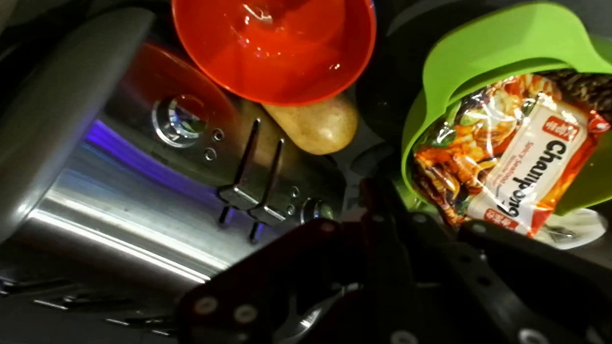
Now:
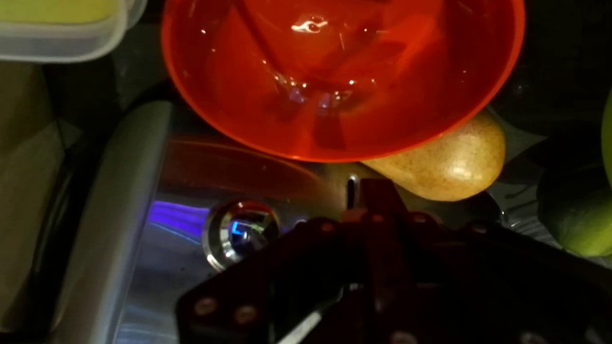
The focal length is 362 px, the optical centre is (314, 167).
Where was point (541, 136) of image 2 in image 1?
[381, 138]
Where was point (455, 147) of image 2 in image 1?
[328, 114]
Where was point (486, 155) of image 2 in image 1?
[344, 124]
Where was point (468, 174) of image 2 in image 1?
[331, 134]
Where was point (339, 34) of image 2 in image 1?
[278, 17]
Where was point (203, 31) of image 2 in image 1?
out of view
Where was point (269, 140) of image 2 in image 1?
[212, 67]
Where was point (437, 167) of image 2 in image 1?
[314, 123]
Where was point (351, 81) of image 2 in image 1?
[277, 51]
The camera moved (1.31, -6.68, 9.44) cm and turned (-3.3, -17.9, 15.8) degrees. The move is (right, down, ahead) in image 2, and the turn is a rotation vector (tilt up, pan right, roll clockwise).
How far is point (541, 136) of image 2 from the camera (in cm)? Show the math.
Same point in image 1: (381, 138)
Lens distortion: small
With the camera's turn undone = (381, 138) rotated by (3.3, 17.9, -15.8) degrees = (494, 76)
Disparity in y = 76 - 136 = -60 px
Pixels from centre = 76 - 167 = -91 px
Depth = (focal length * move down - pixels from centre * move ahead) / disparity = (362 * (-6.68) - (-91) * 9.44) / (-60) = (-2418.16 - (-859.04)) / (-60) = -1559.12 / (-60) = 26.0 cm
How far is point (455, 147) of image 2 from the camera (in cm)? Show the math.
Same point in image 1: (328, 114)
Lens distortion: small
With the camera's turn undone = (328, 114) rotated by (3.3, 17.9, -15.8) degrees = (426, 71)
Disparity in y = 71 - 147 = -76 px
Pixels from centre = 71 - 167 = -96 px
Depth = (focal length * move down - pixels from centre * move ahead) / disparity = (362 * (-6.68) - (-96) * 9.44) / (-76) = (-2418.16 - (-906.24)) / (-76) = -1511.92 / (-76) = 19.9 cm
